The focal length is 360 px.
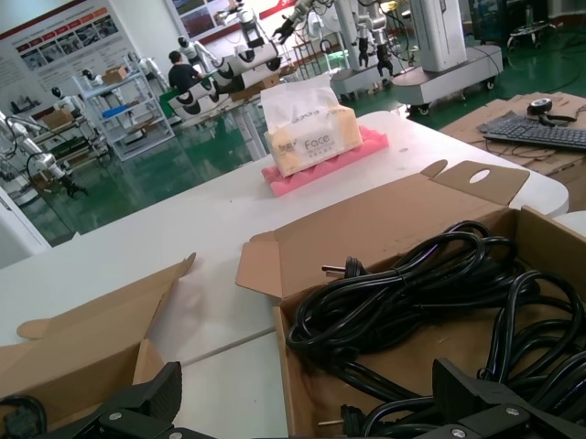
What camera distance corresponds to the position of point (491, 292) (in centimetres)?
30.1

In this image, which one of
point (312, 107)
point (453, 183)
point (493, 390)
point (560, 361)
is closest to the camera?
point (493, 390)

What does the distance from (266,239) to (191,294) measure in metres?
0.130

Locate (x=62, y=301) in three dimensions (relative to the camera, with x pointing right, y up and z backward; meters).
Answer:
(-0.405, -0.139, -0.619)

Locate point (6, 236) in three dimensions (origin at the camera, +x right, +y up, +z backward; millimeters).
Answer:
(-1761, -88, -2168)

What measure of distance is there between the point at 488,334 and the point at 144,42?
614.7 cm

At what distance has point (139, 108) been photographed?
5303 mm

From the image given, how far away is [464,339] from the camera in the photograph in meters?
0.298

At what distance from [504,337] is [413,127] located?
53.4cm

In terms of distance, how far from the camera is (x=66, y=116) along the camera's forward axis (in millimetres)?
5108

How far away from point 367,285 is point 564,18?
4153mm

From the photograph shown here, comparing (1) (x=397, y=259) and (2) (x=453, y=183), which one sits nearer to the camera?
(1) (x=397, y=259)

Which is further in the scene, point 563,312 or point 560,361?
point 563,312

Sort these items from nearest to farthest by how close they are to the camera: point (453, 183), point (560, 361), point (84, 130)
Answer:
point (560, 361) → point (453, 183) → point (84, 130)

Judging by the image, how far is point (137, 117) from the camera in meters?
5.334

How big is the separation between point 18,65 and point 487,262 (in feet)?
21.853

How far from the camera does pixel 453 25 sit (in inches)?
93.25

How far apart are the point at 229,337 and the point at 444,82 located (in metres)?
2.642

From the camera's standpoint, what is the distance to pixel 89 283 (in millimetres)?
643

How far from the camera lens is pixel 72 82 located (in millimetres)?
5219

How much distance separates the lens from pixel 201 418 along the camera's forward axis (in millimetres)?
326

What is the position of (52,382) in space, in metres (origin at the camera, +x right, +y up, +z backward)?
(-0.251, -0.167, -0.368)

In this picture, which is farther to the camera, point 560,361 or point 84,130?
point 84,130
